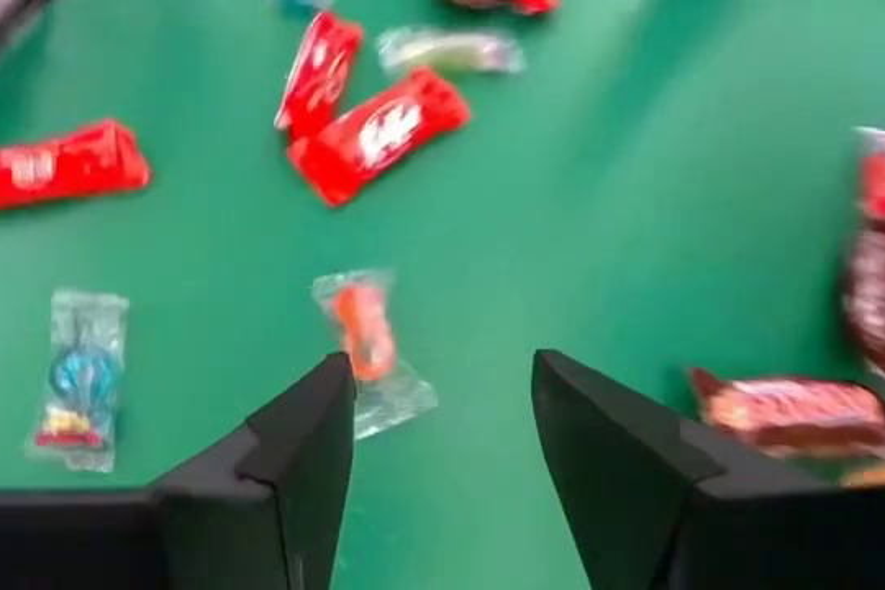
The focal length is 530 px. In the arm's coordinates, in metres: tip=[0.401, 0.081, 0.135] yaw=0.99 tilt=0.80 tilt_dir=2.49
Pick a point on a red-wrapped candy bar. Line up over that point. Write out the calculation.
Red-wrapped candy bar: pixel (797, 417)
Where the gripper would land: (390, 467)
Offset right in the image ≈ 0.175 m
Offset up in the image ≈ 0.021 m
Image right, in the arm's axes = (cos(yaw), sin(yaw)) = (cos(0.99), sin(0.99)) = (0.549, 0.836)
Image up, in the arm's axes = (-sin(yaw), cos(yaw)) = (-0.836, 0.549)
Move = offset right × image right + offset up × image up = 0.175 × (0.549, 0.836) + 0.021 × (-0.836, 0.549) = (0.079, 0.158) m
New position = tip + move = (0.401, 0.081) + (0.079, 0.158) = (0.480, 0.239) m
Distance to move = √(0.079² + 0.158²) = 0.177 m
Lined up to begin with (within 0.02 m)? 0.177 ≥ 0.02, so no
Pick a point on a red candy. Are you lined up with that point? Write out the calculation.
Red candy: pixel (418, 108)
Where the gripper would land: (390, 467)
Offset right in the image ≈ 0.011 m
Offset up in the image ≈ 0.176 m
Image right, in the arm's axes = (cos(yaw), sin(yaw)) = (cos(0.99), sin(0.99)) = (0.549, 0.836)
Image up, in the arm's axes = (-sin(yaw), cos(yaw)) = (-0.836, 0.549)
Move = offset right × image right + offset up × image up = 0.011 × (0.549, 0.836) + 0.176 × (-0.836, 0.549) = (-0.141, 0.106) m
New position = tip + move = (0.401, 0.081) + (-0.141, 0.106) = (0.260, 0.187) m
Distance to move = √((-0.141)² + 0.106²) = 0.176 m
Lined up (within 0.02 m)? 0.176 ≥ 0.02, so no
